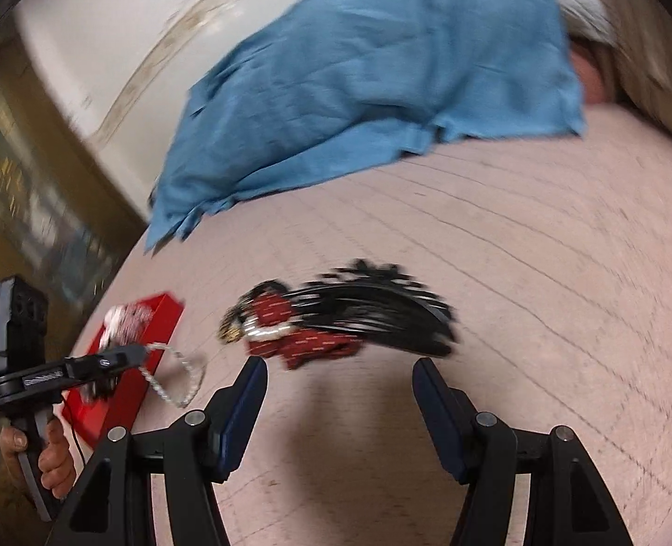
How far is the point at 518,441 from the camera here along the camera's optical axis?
6.1 cm

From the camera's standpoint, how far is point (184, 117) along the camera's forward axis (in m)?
0.708

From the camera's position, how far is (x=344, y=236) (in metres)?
0.292

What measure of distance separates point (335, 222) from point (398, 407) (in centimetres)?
21.8

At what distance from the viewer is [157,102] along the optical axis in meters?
0.772

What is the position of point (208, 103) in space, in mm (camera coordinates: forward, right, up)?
(673, -373, 504)

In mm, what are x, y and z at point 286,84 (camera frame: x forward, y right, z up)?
(388, -80, 307)

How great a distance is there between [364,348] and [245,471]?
0.403 ft

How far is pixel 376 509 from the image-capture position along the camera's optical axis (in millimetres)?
110

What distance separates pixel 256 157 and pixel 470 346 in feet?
1.590

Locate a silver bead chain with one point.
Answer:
(179, 378)

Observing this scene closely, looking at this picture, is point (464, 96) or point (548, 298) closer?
point (548, 298)

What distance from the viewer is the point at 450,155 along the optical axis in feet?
1.037

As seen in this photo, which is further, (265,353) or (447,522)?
(265,353)

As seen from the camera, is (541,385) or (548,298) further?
(548,298)

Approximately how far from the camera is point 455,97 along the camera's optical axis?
34.9 cm

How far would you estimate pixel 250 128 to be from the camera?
17.89 inches

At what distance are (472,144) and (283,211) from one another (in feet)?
0.922
